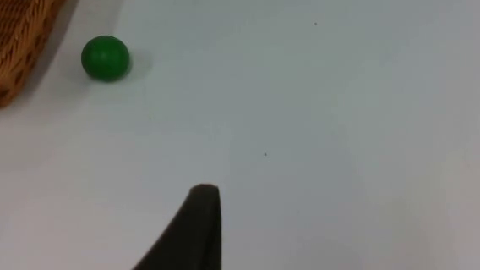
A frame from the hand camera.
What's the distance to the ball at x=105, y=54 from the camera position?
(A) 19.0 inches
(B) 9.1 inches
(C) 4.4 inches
(A) 19.0 inches
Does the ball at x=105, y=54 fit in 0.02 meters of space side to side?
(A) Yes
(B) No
(B) No
